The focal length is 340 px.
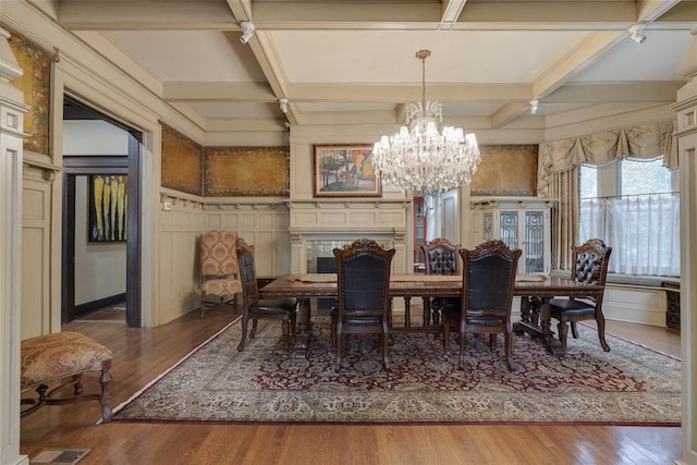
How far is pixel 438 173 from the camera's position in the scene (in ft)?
11.6

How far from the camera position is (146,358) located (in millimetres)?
3160

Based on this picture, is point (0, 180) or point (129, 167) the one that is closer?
point (0, 180)

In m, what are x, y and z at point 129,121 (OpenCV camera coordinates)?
(-2.49, -1.26, 3.83)

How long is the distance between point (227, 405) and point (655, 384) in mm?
3186

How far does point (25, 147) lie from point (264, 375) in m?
2.49

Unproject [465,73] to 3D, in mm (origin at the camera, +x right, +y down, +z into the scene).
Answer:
(1404, -1907, 4043)

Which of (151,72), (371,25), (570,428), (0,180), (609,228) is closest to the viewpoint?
(0,180)

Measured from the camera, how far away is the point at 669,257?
4.41m

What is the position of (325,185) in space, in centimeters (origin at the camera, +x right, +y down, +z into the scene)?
(-39, -77, 555)

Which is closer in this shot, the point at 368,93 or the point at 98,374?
the point at 98,374

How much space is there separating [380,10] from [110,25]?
87.2 inches

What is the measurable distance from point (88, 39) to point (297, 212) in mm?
3246

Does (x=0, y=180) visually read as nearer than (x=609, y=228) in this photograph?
Yes

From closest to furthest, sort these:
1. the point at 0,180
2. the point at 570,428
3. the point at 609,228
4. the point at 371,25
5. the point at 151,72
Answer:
the point at 0,180 < the point at 570,428 < the point at 371,25 < the point at 151,72 < the point at 609,228

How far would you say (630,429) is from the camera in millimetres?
2021

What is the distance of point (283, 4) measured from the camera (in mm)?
2719

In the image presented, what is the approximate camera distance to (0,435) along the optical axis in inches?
57.1

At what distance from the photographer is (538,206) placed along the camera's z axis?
205 inches

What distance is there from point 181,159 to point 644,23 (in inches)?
214

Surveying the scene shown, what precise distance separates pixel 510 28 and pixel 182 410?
12.6ft

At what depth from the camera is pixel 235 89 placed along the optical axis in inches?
165

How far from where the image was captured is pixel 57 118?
9.07 feet
